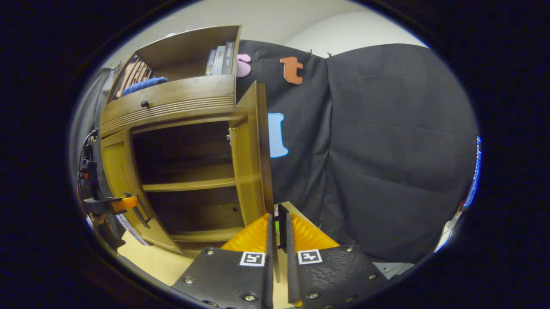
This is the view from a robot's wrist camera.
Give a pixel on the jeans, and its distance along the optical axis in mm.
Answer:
I can't spot any jeans.
